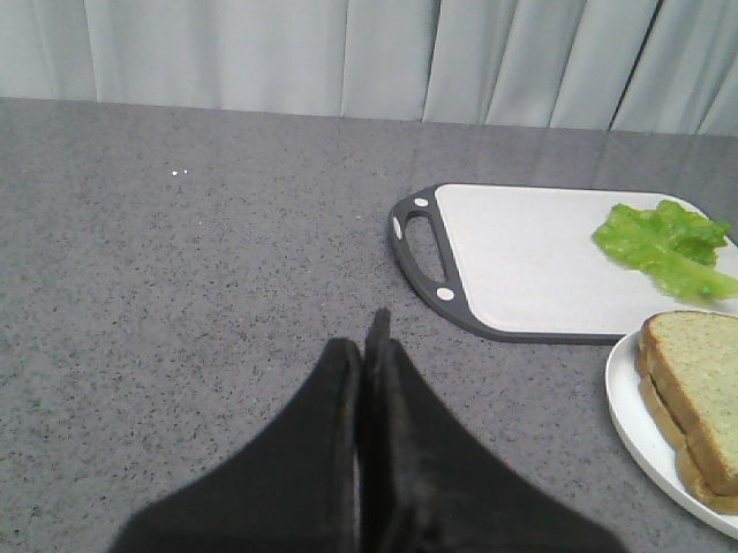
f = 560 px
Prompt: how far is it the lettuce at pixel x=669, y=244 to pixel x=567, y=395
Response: 22.3 centimetres

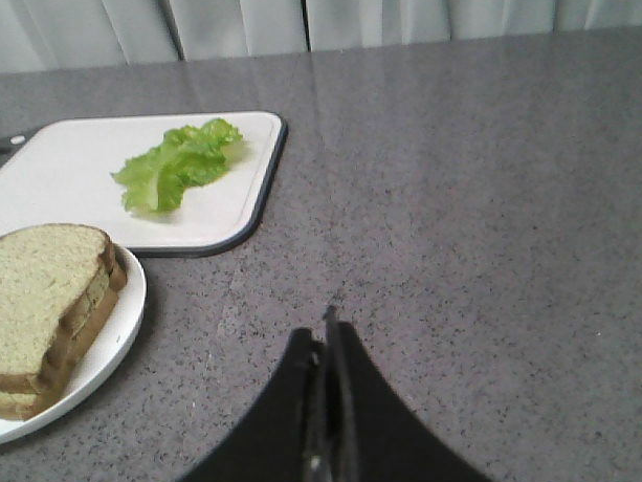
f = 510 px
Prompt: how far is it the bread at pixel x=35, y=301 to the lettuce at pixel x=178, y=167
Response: 19.6 centimetres

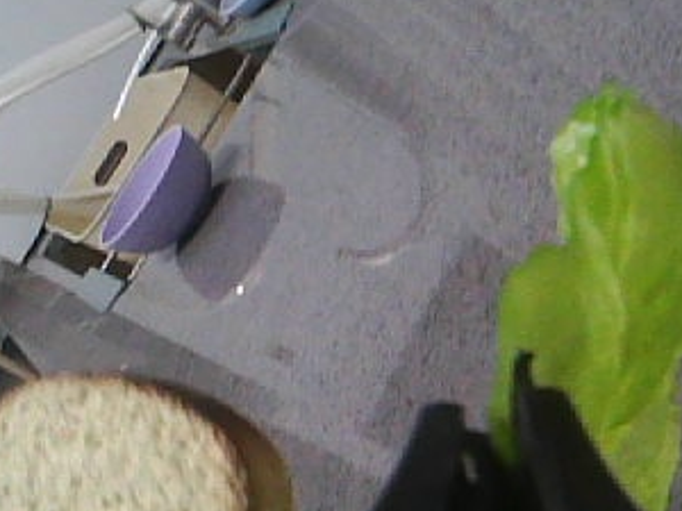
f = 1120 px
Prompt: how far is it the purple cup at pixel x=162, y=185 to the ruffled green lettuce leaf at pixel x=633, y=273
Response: 91.9 centimetres

